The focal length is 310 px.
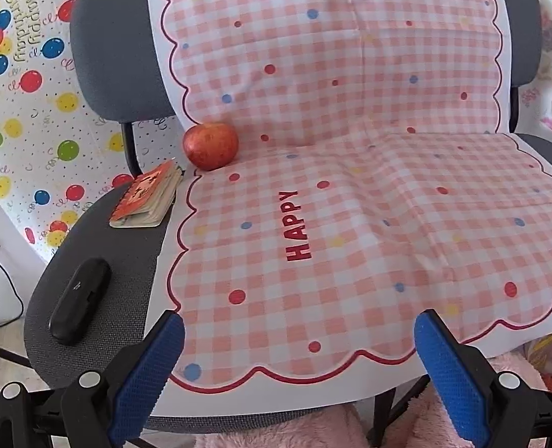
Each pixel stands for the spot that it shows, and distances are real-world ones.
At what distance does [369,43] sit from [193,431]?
500 mm

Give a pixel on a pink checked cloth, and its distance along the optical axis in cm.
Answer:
[345, 198], 32.9 cm

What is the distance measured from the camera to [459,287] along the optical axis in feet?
0.775

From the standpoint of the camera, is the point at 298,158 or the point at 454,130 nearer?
the point at 298,158

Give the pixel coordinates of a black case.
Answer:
(80, 300)

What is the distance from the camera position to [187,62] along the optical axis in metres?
0.391

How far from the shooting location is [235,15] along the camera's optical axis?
0.355 metres

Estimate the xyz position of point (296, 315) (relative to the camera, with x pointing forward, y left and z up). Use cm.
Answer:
(24.3, -1.6, -7.3)

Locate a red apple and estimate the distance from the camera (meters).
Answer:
(211,146), 0.421 meters

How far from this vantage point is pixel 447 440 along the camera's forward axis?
0.638ft

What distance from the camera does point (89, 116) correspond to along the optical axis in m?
0.493

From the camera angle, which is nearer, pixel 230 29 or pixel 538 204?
pixel 538 204

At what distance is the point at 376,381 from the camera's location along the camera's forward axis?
0.664 ft

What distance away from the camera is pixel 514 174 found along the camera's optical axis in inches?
13.82

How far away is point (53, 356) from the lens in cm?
22.9

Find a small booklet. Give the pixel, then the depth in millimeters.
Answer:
(147, 201), 356 millimeters

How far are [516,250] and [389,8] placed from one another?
36.8 cm

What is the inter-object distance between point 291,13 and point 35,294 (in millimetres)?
482

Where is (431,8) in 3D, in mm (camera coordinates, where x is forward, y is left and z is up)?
(355, -232, 336)

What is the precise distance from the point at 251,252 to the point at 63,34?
0.510 metres

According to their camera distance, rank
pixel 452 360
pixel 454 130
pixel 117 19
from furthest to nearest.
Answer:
pixel 454 130 > pixel 117 19 > pixel 452 360
